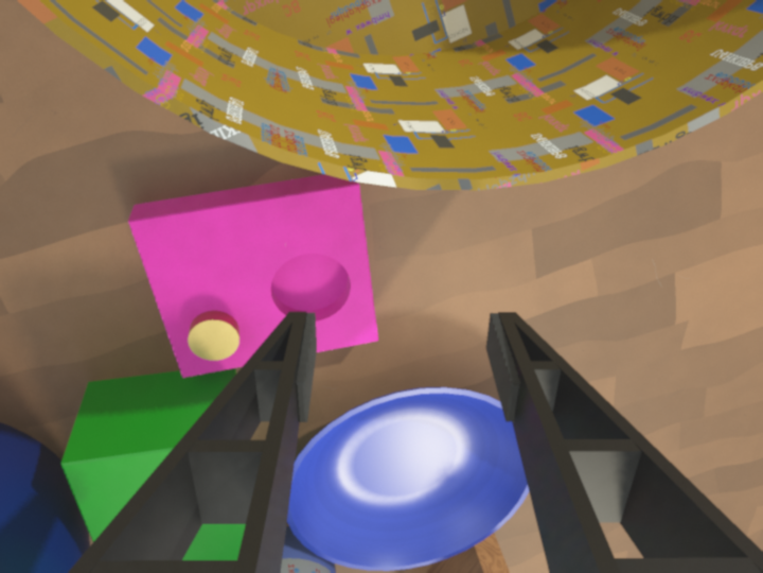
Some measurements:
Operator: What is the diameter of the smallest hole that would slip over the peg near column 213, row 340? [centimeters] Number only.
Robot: 2.0
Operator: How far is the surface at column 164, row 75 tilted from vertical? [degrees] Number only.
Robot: 1
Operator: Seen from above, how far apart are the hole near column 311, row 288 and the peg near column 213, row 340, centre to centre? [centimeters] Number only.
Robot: 4.5
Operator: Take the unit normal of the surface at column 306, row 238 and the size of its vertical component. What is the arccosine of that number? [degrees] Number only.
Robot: 0
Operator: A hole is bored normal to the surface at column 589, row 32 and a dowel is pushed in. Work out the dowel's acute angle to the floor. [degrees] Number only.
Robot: 6
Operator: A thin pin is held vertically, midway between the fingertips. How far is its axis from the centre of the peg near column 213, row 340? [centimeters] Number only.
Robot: 8.8
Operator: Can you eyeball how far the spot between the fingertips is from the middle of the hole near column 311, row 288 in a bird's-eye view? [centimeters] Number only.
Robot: 5.2
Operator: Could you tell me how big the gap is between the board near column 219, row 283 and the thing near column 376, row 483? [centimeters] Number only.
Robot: 2.7
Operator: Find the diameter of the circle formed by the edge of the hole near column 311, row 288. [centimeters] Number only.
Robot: 3.4
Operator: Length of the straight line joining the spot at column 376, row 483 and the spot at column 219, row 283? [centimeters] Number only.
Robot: 15.9
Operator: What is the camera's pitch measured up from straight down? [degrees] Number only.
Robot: 33
